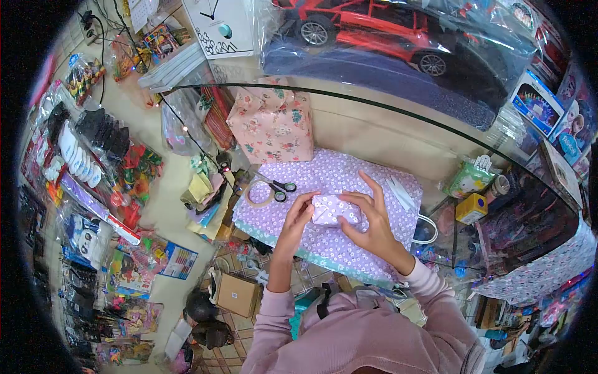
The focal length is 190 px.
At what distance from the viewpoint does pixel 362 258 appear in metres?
0.452

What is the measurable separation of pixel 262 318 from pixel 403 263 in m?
0.332

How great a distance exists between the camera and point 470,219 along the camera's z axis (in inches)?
16.72

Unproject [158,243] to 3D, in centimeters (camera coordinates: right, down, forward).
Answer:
(-83.2, 31.6, 75.5)

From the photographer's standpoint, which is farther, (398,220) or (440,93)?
(398,220)

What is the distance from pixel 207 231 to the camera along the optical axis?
917mm

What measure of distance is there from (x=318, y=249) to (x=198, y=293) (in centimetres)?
125.1

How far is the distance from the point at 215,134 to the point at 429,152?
68.6 centimetres

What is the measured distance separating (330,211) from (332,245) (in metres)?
0.170

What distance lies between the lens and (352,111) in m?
0.477

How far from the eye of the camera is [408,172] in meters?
0.552

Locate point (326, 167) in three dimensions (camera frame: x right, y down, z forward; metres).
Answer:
(0.046, -0.053, 0.582)

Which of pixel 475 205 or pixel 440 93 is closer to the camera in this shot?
pixel 440 93

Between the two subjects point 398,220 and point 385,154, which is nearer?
point 398,220

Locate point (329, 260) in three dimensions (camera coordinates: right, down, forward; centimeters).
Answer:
(4.5, 19.3, 46.2)

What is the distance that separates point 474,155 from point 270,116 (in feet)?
1.750

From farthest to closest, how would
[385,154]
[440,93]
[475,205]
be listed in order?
[385,154]
[475,205]
[440,93]

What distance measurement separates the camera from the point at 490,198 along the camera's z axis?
0.368 meters

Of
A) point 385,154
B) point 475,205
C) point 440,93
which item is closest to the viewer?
point 440,93

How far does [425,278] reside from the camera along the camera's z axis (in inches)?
12.60

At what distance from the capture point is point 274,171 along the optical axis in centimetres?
60.5

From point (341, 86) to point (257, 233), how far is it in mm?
463

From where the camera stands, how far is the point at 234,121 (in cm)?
44.7
